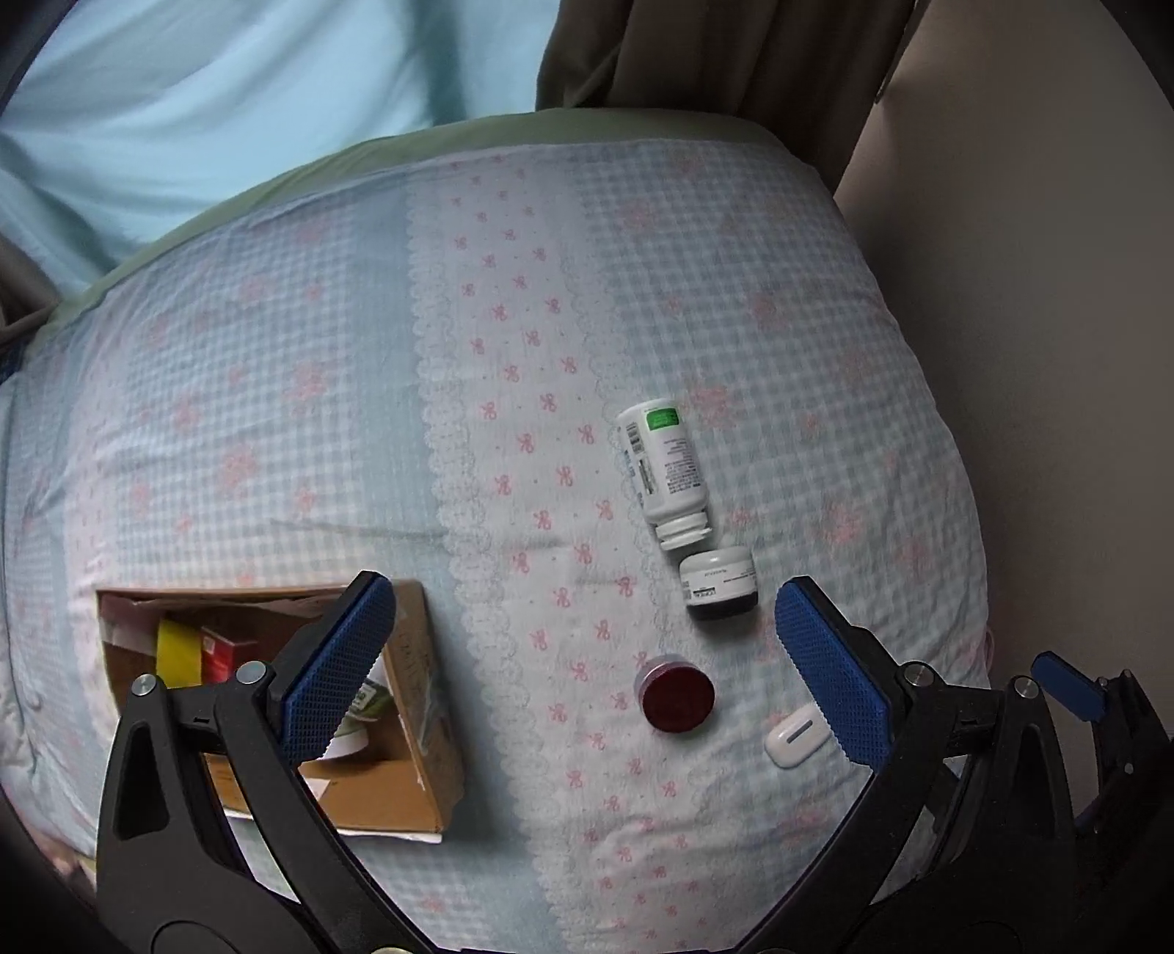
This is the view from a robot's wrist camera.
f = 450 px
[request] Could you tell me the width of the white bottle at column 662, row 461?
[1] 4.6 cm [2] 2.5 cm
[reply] [1]
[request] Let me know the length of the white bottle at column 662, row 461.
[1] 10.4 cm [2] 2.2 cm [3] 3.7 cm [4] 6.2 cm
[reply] [1]
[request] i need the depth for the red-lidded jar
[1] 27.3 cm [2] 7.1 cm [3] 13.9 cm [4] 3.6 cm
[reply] [1]
